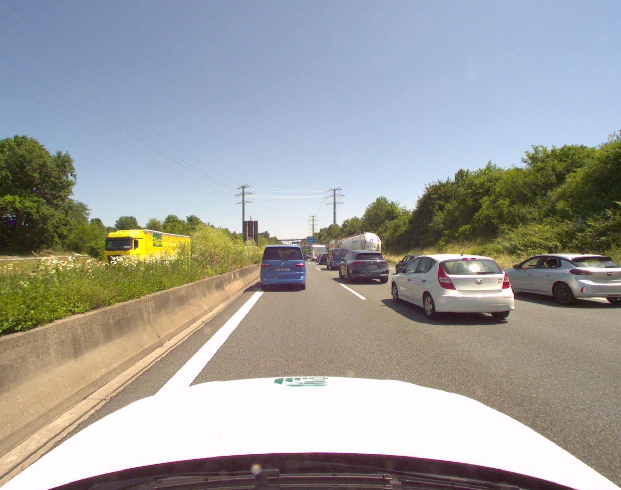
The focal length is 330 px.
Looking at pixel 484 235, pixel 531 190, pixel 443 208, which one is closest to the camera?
pixel 531 190

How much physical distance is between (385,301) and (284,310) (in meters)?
3.44

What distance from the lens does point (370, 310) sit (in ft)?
28.9

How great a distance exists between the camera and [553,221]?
27908mm

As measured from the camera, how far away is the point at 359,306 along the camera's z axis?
937 cm

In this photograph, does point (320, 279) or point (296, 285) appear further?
point (320, 279)

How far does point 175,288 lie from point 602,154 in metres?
30.9

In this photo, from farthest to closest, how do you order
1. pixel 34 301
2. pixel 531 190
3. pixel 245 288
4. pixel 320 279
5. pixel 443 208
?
pixel 443 208, pixel 531 190, pixel 320 279, pixel 245 288, pixel 34 301

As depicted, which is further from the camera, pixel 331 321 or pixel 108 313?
pixel 331 321

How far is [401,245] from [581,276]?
52.7 metres

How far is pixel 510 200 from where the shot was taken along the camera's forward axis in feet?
114

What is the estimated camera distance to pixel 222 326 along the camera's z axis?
6736 millimetres

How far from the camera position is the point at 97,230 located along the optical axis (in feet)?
213

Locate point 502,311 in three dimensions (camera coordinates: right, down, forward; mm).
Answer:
(4218, 1468, 7520)

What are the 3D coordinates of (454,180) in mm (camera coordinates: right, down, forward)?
(22175, -9854, 52646)

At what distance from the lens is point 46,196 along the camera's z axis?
179 ft

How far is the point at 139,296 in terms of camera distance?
17.7ft

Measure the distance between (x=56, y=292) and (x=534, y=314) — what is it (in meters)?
9.49

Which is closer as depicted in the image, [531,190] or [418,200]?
[531,190]

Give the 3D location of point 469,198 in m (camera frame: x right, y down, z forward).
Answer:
(20.11, -5.80, 43.37)

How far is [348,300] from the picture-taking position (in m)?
10.6

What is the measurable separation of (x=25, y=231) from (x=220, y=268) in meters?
55.7

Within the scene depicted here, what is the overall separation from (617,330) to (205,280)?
918 cm
